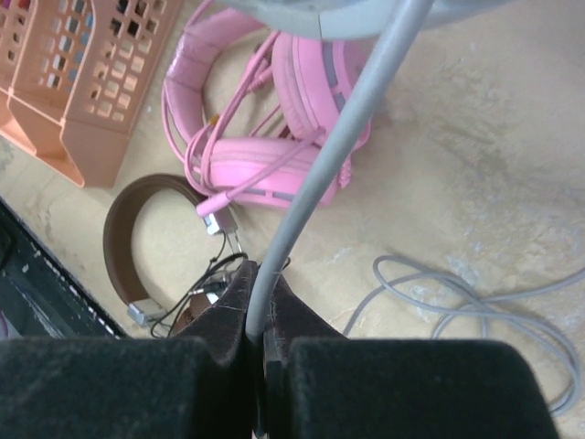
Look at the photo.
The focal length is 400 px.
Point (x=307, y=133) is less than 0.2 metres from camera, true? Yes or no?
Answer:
No
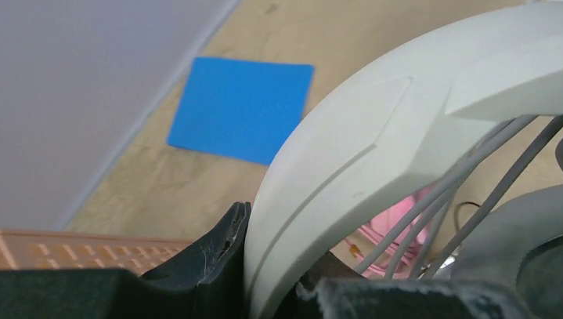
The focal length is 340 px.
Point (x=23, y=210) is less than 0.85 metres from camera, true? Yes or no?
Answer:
Yes
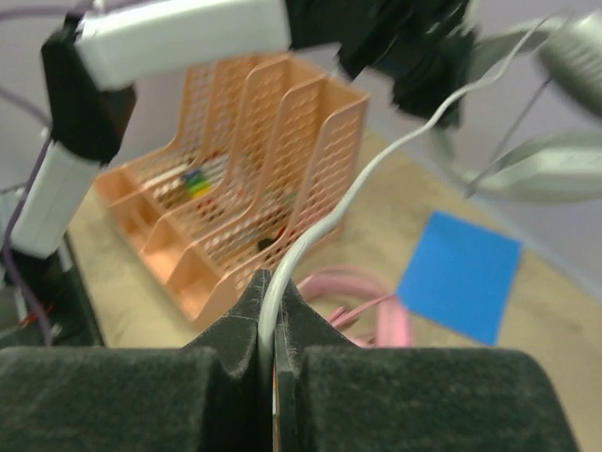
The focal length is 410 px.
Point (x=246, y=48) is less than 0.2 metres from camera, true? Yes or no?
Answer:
No
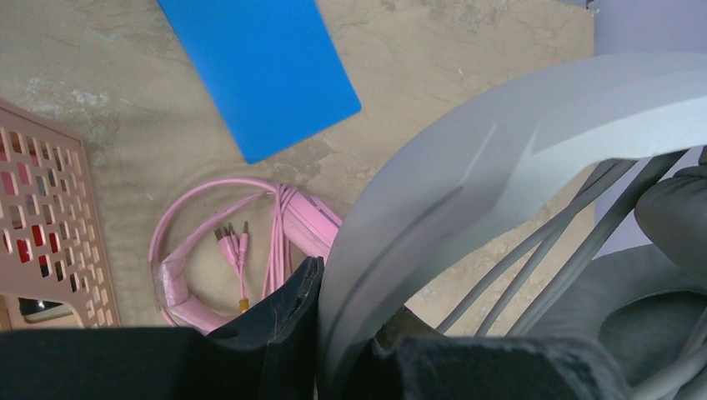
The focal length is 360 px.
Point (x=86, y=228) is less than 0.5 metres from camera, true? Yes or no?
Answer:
Yes
